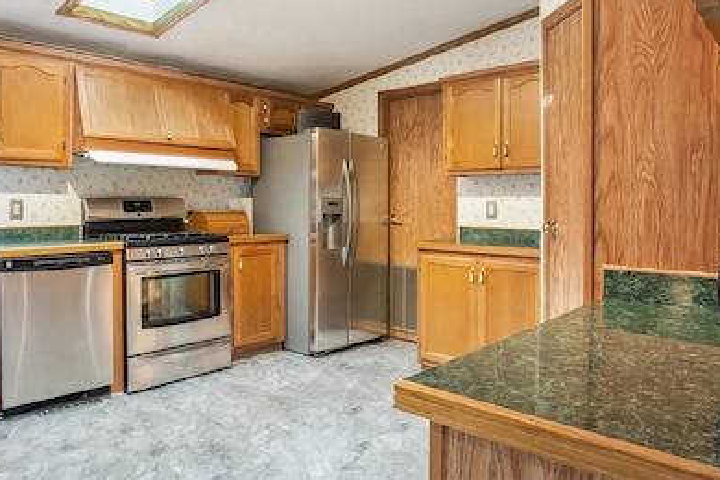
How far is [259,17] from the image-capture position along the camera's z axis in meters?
3.32

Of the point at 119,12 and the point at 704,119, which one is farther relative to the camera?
the point at 119,12

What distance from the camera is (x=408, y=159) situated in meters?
4.64

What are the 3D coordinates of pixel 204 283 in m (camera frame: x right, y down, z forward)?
(-1.09, 0.29, 3.64)

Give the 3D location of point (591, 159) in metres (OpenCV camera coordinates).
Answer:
(0.67, -0.24, 1.61)

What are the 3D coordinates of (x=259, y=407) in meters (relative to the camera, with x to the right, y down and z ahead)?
(-0.59, 0.95, 3.09)

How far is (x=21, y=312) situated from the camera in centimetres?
276

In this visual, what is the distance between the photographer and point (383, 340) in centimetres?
464

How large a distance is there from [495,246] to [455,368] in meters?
2.92

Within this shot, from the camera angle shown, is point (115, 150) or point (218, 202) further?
point (218, 202)

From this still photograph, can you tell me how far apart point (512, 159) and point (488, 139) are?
0.22 meters

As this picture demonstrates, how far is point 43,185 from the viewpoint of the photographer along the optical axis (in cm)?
329

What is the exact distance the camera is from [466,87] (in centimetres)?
372

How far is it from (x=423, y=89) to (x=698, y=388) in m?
3.87

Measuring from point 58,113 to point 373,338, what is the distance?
2.94m

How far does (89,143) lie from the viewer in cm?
314

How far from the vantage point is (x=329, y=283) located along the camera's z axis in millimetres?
4178

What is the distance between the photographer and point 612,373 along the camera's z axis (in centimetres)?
93

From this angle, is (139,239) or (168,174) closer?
(139,239)

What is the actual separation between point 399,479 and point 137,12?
10.0ft

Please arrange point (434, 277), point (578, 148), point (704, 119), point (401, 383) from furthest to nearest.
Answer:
1. point (434, 277)
2. point (578, 148)
3. point (704, 119)
4. point (401, 383)

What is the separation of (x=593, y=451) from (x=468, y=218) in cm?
359

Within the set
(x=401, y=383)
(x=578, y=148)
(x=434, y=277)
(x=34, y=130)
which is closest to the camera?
(x=401, y=383)
